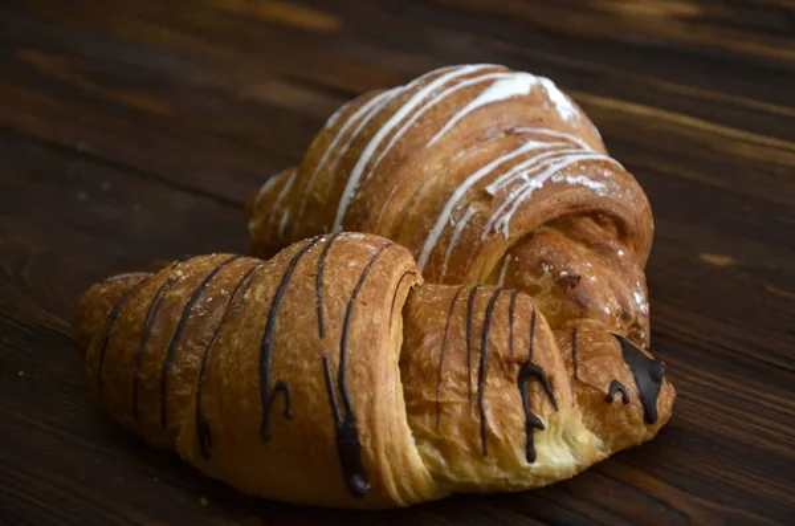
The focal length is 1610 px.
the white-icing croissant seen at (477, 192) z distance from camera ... 44.8 cm.
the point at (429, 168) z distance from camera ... 45.5 cm.
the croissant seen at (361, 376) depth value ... 39.4 cm.
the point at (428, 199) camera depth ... 45.2 cm.
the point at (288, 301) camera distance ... 40.5 cm.
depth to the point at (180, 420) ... 41.7 cm.
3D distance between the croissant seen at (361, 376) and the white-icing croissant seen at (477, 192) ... 7.8 cm.
